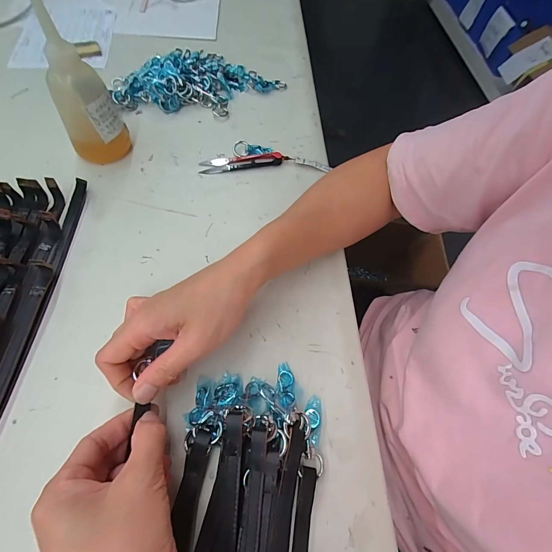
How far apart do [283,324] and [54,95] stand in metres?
0.344

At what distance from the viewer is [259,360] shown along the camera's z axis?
288 millimetres

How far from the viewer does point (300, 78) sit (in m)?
0.515

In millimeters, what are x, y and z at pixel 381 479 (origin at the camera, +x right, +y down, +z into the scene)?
(82, 157, 244)

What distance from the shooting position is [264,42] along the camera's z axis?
595mm

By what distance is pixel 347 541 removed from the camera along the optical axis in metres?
0.226

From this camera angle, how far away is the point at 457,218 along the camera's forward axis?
0.297 metres

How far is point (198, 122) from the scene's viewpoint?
44.9cm

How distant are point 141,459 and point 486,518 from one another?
0.740ft

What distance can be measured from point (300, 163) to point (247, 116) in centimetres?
12.6

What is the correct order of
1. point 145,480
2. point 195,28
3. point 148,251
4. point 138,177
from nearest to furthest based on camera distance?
1. point 145,480
2. point 148,251
3. point 138,177
4. point 195,28

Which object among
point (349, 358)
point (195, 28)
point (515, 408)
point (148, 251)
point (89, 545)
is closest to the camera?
point (89, 545)

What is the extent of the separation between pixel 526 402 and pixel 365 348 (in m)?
0.211

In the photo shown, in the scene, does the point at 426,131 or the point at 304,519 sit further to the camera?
the point at 426,131

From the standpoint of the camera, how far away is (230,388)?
0.265 metres

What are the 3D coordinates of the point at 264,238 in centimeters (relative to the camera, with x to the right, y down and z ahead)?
(-1.0, -3.2, 27.0)

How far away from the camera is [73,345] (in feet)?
0.929

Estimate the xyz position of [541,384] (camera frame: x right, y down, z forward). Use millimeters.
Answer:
(172, 70, 206)

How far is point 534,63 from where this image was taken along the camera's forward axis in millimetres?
1672

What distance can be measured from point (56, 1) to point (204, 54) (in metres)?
0.346

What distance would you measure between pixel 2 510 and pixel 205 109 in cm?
48.3

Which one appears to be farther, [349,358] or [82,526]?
[349,358]

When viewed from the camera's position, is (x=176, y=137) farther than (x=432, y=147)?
Yes
